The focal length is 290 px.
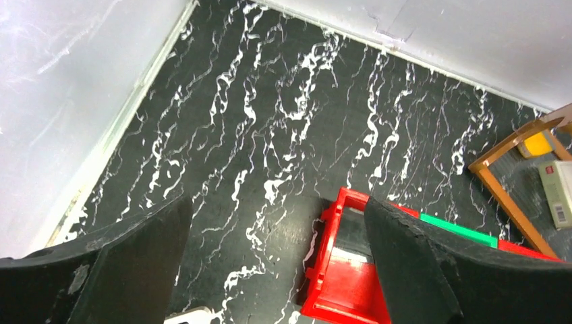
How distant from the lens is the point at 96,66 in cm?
39.6

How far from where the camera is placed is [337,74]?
1.807 ft

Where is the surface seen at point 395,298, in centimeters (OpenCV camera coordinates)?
(4.3, 5.0, 10.9)

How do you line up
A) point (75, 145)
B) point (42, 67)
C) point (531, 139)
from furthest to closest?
1. point (531, 139)
2. point (75, 145)
3. point (42, 67)

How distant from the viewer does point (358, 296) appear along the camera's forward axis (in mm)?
440

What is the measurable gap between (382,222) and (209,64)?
0.483m

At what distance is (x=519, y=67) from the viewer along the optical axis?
0.539 meters

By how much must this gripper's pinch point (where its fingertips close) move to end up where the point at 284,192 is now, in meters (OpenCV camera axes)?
(0.009, 0.026, 0.326)

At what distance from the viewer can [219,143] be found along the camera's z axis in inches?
19.11

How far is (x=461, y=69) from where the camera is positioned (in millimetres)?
581

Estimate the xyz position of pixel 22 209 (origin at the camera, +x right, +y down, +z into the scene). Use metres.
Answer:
(-0.325, 0.056, 0.363)

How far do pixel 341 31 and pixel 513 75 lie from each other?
345 mm

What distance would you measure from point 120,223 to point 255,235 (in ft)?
1.184

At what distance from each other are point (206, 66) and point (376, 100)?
320mm

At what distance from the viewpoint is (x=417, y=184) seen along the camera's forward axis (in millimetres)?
508

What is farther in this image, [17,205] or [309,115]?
[309,115]

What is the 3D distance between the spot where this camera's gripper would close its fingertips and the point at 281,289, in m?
0.330

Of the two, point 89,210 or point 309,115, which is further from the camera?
point 309,115

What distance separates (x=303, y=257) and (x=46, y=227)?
375 millimetres

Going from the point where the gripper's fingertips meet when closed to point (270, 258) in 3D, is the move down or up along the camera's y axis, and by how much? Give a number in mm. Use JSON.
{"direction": "down", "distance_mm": 124}

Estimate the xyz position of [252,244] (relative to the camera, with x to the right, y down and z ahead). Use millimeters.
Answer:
(-43, 121, 447)

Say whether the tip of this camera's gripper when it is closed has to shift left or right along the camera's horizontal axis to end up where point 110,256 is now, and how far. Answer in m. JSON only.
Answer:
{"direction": "left", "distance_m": 0.044}

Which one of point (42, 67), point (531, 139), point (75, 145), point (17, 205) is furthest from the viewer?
point (531, 139)

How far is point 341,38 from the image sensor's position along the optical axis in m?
0.576

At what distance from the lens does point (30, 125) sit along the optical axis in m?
0.330

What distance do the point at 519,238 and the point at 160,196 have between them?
0.610 meters
